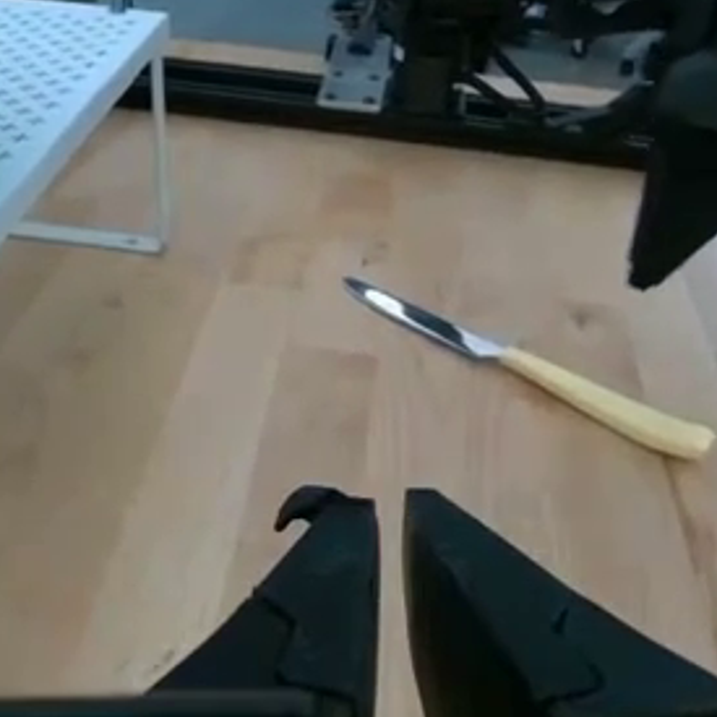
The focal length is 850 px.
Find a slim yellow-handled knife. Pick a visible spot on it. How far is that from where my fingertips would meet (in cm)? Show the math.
Where the fingertips would meet: at (384, 519), depth ≈ 11.0 cm
Slim yellow-handled knife: at (660, 431), depth ≈ 39.7 cm
Ahead = object depth − fingertip depth = 39.7 − 11.0 = 28.7 cm
Right of the fingertips ≈ 15.7 cm
Down from the fingertips ≈ 0.9 cm
Total distance = √(ahead² + right² + down²) = √(28.7² + 15.7² + 0.9²) = 32.7 cm
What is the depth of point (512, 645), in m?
0.066
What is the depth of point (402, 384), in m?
0.427
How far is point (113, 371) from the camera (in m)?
0.420
